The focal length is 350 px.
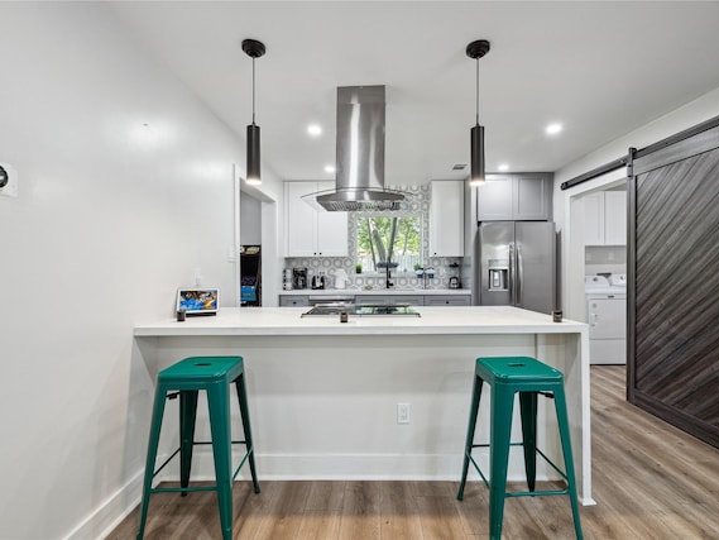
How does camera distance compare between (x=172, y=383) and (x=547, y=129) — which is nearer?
(x=172, y=383)

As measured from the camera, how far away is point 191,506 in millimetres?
1795

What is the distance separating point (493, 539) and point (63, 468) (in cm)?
172

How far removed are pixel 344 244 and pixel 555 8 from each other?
3.49m

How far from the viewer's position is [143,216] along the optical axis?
6.16 ft

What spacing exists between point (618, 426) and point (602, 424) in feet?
0.34

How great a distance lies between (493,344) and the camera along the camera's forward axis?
197 cm

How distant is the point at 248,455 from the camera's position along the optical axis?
181 cm

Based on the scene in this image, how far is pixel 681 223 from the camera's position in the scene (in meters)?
2.58

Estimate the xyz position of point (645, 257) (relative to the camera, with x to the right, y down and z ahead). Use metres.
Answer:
(2.42, -0.11, 2.93)

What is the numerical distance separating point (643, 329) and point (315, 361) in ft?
9.26

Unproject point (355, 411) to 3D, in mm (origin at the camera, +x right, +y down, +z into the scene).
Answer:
(-19, 806, 1988)

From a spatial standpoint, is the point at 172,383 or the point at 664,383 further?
the point at 664,383

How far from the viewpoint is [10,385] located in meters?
1.19

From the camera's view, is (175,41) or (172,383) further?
(175,41)

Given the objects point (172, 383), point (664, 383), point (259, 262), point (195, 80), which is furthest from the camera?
point (259, 262)

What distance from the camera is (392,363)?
1.98m

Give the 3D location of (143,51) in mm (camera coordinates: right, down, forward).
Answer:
(-1176, -1192, 1919)

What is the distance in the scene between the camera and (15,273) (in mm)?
1207

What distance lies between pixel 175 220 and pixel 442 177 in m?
3.46

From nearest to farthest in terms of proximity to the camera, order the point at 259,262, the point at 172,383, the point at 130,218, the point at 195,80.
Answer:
the point at 172,383 → the point at 130,218 → the point at 195,80 → the point at 259,262

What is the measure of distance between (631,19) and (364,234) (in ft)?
12.3

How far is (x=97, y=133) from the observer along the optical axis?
1.58 m
